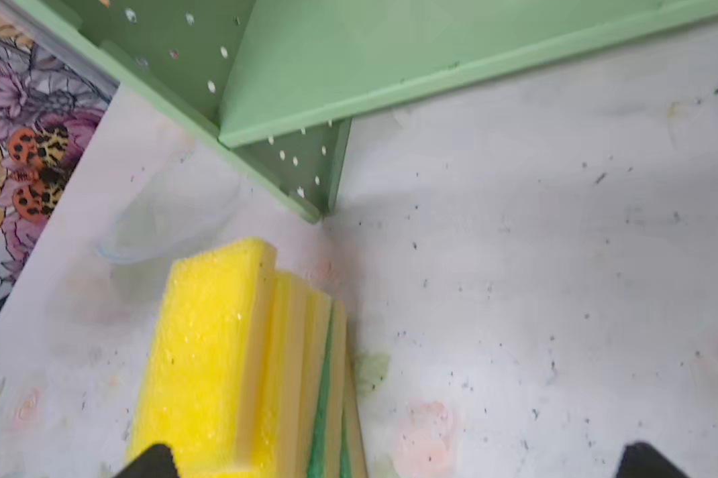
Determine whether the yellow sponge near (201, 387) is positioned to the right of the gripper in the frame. no
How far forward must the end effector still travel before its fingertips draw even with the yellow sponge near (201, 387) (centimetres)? 10.6 cm
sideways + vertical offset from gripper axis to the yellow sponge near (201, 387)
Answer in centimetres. 9.6 cm to the left; 8.9 cm down
